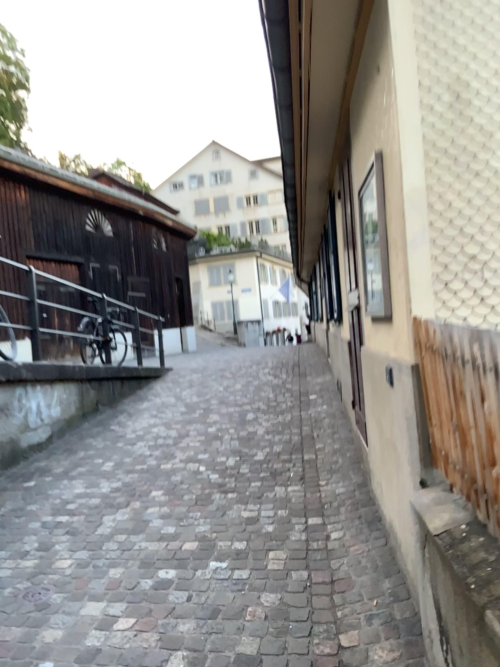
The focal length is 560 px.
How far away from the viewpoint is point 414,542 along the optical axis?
1.89m

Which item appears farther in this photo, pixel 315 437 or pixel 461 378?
pixel 315 437

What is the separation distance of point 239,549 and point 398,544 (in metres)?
0.93

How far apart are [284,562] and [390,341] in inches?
48.0

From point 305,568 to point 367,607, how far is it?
43 centimetres

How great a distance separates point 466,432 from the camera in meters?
1.57

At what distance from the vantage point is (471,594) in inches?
51.3

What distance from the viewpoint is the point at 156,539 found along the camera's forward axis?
3160 millimetres

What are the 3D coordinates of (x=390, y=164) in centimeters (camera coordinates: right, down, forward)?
(57, -65, 224)

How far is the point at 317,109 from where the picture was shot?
13.0 ft

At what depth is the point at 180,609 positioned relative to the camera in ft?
8.07

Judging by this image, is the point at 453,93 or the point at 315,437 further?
the point at 315,437

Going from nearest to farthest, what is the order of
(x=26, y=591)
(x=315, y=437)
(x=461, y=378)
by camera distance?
(x=461, y=378) < (x=26, y=591) < (x=315, y=437)

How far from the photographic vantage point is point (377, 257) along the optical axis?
266 cm

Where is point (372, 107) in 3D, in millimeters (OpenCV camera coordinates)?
(560, -993, 2529)

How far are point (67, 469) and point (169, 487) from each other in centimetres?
112

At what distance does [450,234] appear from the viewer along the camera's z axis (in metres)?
1.99

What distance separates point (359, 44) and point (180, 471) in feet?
10.4

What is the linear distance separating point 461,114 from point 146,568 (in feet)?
8.22

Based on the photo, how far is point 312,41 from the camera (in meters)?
2.84

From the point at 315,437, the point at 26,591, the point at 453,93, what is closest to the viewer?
the point at 453,93

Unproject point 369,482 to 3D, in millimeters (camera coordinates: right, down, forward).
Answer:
(758, 976, 3498)
